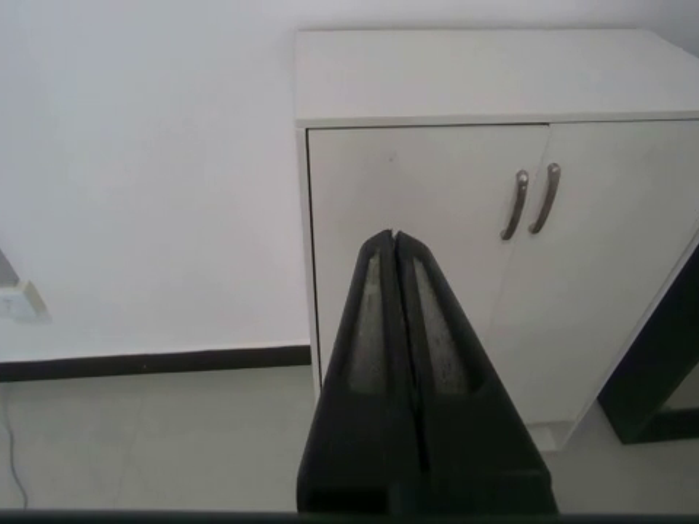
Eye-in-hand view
I want to know how far pixel x=48, y=198 is from the camera. (in millimetres) Leave out the unit. 759
Compare pixel x=21, y=118 with pixel x=236, y=256: which one is closer to the camera? pixel x=21, y=118
Looking at this photo, what's the depth of pixel x=168, y=38 (millimetres)? Leave out the unit. 624
